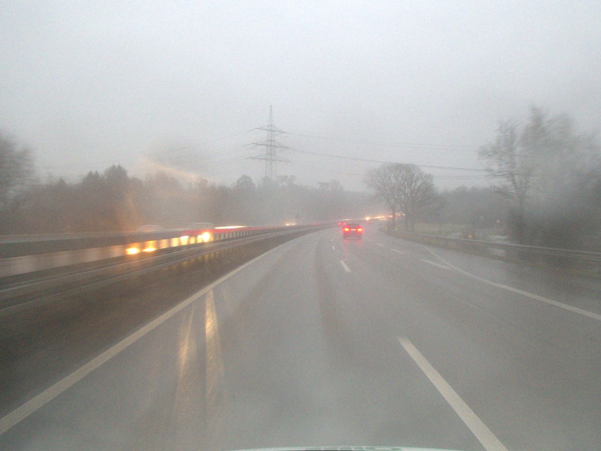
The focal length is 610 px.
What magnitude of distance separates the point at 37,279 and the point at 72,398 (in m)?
3.91

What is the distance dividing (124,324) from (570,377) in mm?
6041

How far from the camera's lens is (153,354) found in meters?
6.92

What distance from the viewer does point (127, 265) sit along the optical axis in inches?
509

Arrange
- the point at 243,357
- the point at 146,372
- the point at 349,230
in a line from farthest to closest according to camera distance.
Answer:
1. the point at 349,230
2. the point at 243,357
3. the point at 146,372

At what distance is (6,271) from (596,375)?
689cm

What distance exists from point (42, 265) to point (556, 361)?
704 cm

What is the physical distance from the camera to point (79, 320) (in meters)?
9.24

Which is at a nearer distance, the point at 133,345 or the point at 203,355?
the point at 203,355

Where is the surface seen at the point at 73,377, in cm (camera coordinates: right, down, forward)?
(-220, 141, 597)

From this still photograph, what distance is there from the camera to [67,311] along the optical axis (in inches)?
420

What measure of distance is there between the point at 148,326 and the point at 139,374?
2.94 meters

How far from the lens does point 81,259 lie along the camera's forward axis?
1023 centimetres

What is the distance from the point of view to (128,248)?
1290 cm

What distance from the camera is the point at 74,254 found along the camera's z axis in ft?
33.0

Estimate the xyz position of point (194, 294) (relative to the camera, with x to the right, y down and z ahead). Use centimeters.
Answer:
(-228, 140, 1315)

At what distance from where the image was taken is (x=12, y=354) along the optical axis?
672 cm

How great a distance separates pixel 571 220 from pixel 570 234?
1533 mm

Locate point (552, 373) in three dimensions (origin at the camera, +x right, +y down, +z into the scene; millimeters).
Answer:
(2640, 1480, 6283)

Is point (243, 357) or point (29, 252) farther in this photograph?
point (29, 252)

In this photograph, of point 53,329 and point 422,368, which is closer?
point 422,368

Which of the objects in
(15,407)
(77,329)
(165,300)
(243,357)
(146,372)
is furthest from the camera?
(165,300)

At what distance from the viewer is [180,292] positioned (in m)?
13.0
